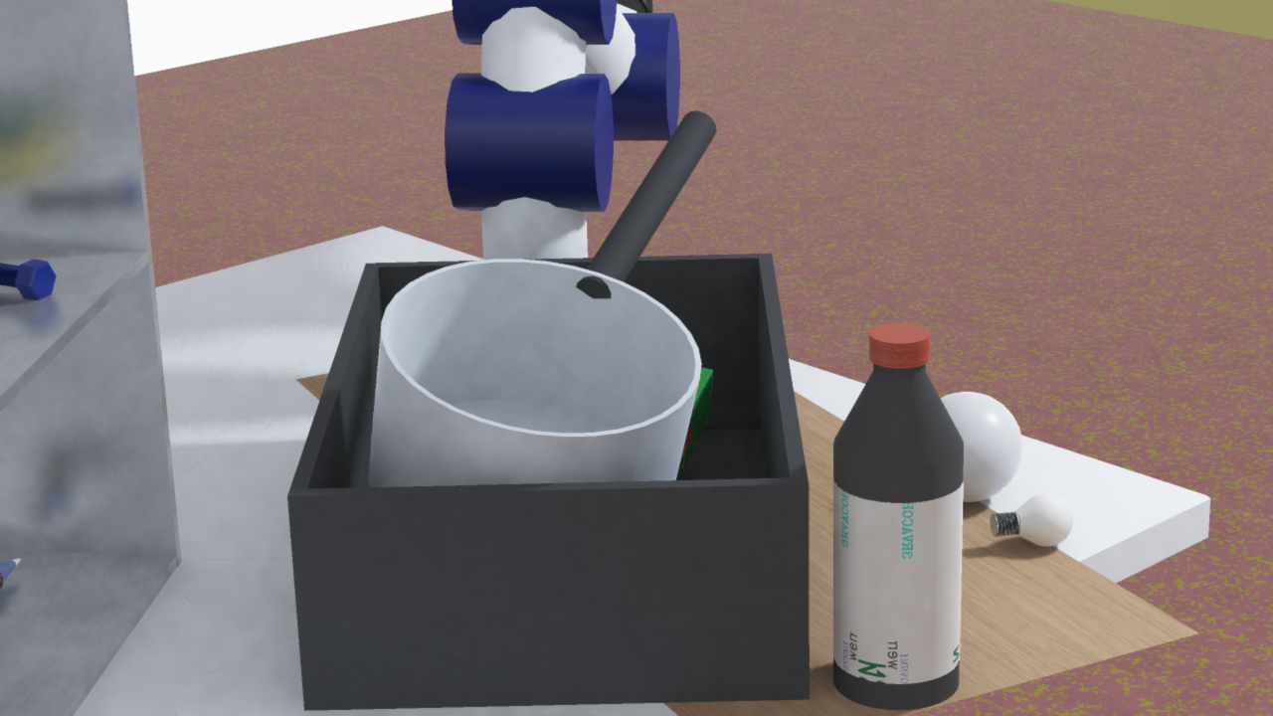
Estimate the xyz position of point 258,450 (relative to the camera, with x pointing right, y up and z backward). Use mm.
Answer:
(-246, -60, -1637)

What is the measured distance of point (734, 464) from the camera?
158.6 centimetres

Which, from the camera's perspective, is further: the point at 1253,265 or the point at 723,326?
the point at 1253,265

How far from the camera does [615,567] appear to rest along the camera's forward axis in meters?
1.269

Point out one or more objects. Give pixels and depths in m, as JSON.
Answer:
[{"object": "pot", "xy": [541, 362], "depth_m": 1.428}, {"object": "bulb", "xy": [1036, 520], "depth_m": 1.449}]

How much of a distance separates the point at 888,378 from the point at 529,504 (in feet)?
0.621

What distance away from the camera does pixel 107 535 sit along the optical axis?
146.9 centimetres

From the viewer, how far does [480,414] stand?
4.672ft

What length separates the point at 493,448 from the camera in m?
1.263

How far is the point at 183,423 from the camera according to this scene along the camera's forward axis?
5.538ft

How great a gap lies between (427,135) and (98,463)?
172.68 inches

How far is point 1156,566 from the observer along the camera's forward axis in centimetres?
350.2

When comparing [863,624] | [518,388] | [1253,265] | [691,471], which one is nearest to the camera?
[863,624]

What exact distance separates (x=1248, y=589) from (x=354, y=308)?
7.134 ft

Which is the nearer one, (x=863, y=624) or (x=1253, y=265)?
(x=863, y=624)

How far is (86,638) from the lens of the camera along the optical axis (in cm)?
136.7

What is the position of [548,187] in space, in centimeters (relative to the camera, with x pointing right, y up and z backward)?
(-5.7, 11.0, -162.6)

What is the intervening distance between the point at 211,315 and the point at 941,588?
2.636ft
